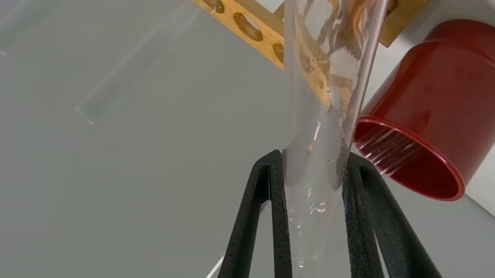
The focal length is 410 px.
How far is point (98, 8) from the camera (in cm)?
44.3
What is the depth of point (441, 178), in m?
0.275
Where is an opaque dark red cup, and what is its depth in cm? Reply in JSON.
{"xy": [438, 112], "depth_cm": 22.4}
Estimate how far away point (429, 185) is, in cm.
28.0
